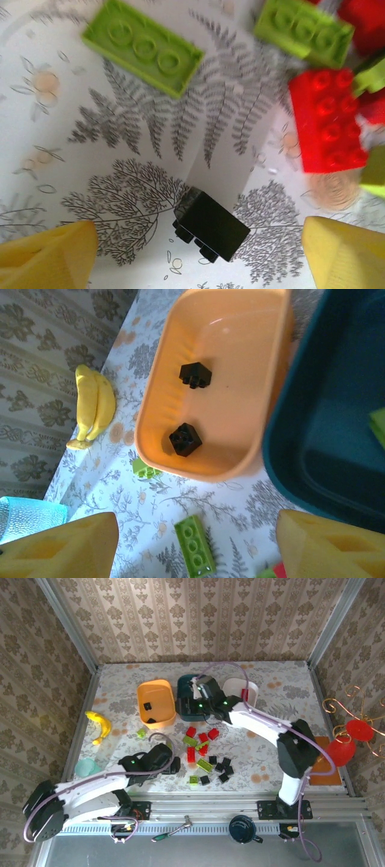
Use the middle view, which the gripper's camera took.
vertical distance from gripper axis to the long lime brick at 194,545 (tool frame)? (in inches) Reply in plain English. The end-effector-frame vertical offset from the gripper line to the long lime brick at 194,545 comes out to 6 inches down.
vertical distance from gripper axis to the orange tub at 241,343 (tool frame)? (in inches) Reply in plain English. The end-effector-frame vertical offset from the gripper line to the orange tub at 241,343 comes out to 2 inches up.
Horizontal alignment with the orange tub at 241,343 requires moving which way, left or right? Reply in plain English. In the photo, the orange tub at 241,343 is found to the right of the gripper.
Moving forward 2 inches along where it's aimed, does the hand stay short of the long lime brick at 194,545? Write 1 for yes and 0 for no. 1
